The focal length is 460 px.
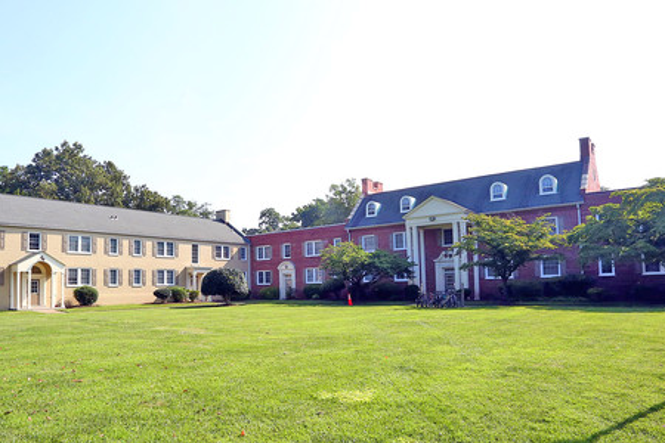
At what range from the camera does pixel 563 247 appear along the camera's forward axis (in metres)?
30.3

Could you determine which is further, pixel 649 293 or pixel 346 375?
pixel 649 293

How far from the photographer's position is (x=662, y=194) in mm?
23239

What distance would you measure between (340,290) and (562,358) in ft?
95.6

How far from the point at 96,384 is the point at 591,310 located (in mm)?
19044

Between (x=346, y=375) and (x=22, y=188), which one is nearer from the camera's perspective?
(x=346, y=375)

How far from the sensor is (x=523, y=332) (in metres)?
11.7

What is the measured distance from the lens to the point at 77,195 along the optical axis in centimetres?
4971

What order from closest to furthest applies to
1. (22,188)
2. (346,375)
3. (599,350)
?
1. (346,375)
2. (599,350)
3. (22,188)

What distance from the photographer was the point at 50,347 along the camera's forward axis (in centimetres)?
977

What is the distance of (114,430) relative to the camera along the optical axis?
432 cm

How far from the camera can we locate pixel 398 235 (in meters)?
37.9

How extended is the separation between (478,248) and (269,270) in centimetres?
2167

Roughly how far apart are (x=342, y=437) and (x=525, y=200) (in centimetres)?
3242

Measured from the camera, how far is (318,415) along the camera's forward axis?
15.8 ft

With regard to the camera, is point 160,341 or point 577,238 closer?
point 160,341

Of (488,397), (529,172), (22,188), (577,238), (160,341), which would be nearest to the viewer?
(488,397)

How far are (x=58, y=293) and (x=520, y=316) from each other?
95.7 feet

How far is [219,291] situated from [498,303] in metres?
17.5

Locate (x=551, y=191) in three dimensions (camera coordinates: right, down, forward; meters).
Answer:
(14.90, -1.92, 32.58)

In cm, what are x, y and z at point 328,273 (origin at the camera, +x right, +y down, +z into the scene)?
(-37, 430, 3641)

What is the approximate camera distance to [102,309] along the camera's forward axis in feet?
92.5

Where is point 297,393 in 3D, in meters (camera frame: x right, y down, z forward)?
(-0.45, 2.22, 5.67)
